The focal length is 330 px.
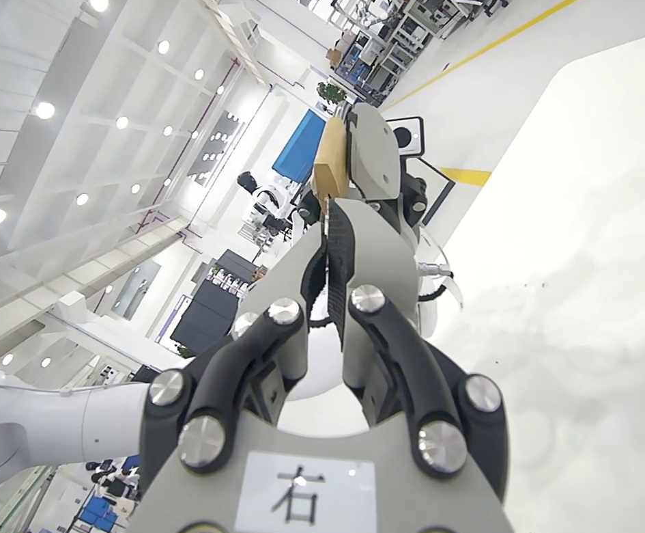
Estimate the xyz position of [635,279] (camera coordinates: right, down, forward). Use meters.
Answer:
(0.267, 0.012, 0.272)

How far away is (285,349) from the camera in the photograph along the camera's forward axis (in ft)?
0.319

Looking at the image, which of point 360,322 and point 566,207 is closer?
point 360,322

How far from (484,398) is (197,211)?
26.582 ft

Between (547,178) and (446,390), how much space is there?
455 mm

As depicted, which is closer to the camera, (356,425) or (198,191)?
(356,425)

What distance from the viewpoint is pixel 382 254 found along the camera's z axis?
4.40 inches

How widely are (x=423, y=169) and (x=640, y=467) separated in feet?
8.706

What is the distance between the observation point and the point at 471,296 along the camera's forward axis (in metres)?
0.450

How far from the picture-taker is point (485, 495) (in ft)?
0.222

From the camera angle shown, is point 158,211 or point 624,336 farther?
point 158,211

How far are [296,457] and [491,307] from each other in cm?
39.9

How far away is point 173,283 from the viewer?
7.292 metres

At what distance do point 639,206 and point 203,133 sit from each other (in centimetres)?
779.8

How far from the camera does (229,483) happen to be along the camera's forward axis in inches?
2.67

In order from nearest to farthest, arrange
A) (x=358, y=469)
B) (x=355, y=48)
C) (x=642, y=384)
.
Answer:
(x=358, y=469) → (x=642, y=384) → (x=355, y=48)

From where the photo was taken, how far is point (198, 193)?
24.184 feet

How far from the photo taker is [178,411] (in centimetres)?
8.0

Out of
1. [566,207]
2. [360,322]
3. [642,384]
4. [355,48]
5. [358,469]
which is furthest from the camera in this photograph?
[355,48]

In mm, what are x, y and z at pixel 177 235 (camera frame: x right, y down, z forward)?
(-3369, -743, 7426)

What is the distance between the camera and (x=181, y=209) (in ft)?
24.663

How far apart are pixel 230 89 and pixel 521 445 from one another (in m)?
8.007

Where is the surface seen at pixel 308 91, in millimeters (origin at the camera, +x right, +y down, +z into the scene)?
(-276, -3953, 6787)
